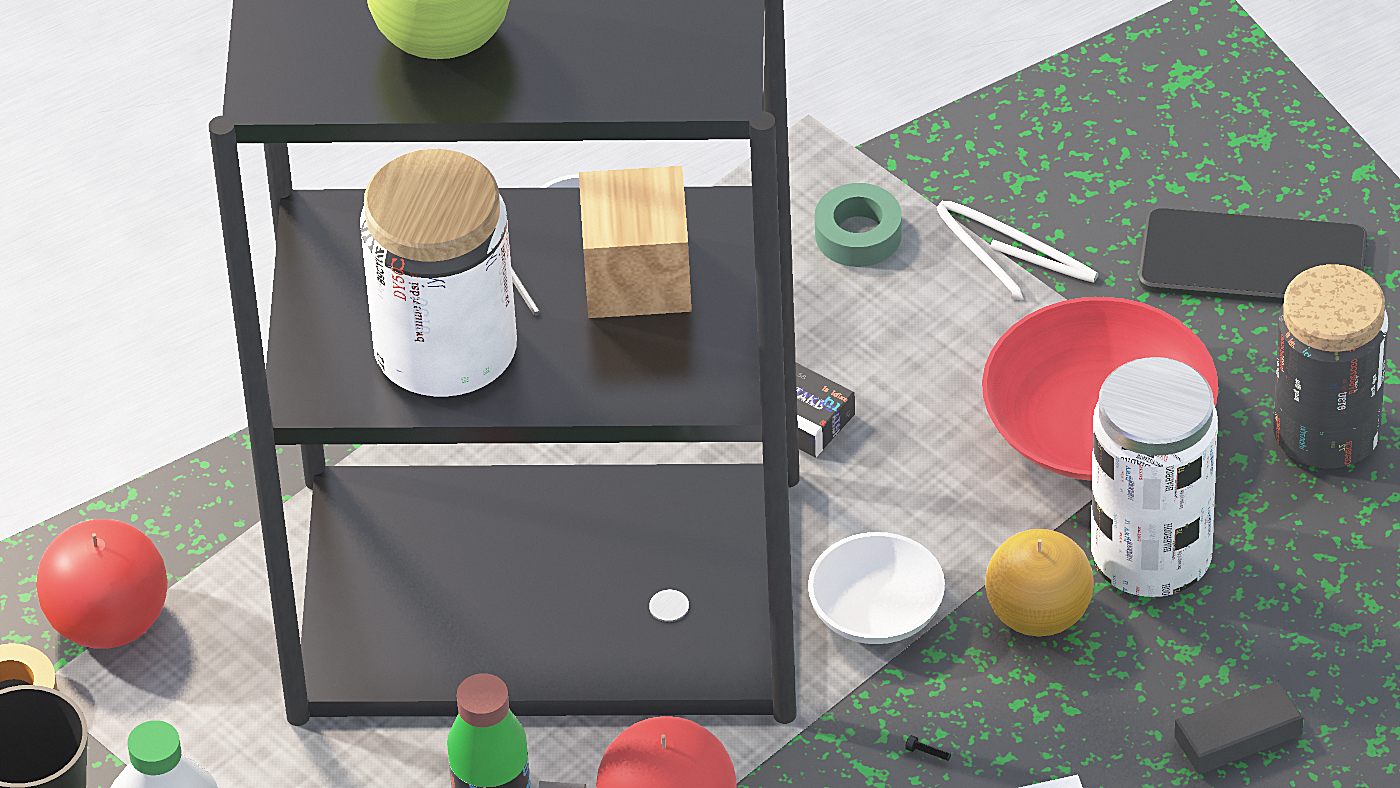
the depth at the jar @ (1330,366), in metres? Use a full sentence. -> The distance from the camera to the jar @ (1330,366) comes out to 4.02 m.
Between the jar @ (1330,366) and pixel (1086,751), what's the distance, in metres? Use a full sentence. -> The estimated distance from pixel (1086,751) to the jar @ (1330,366) is 0.29 m.
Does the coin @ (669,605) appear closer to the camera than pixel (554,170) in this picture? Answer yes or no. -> yes
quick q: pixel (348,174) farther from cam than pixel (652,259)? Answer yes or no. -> yes
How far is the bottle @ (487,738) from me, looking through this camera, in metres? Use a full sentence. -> Measured from the camera, the bottle @ (487,738) is 3.83 m away.
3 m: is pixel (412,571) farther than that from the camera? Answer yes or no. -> yes
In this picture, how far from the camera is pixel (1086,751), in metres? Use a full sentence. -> Relative to the camera, pixel (1086,751) sits at a depth of 3.97 m.
